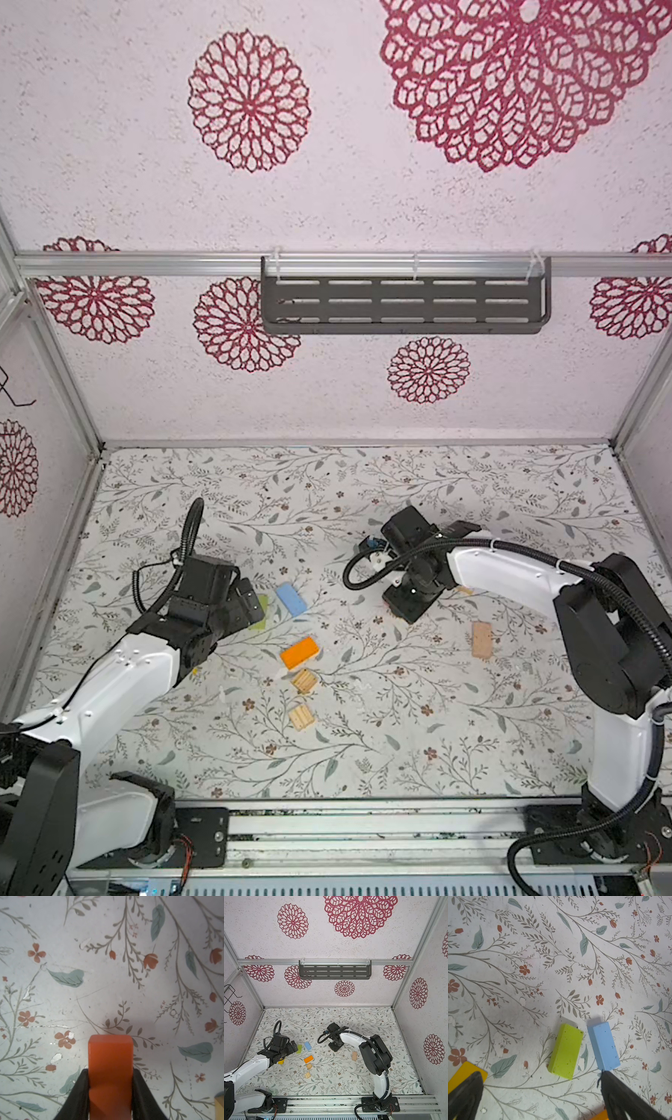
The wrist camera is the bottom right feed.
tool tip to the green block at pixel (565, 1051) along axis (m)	0.06
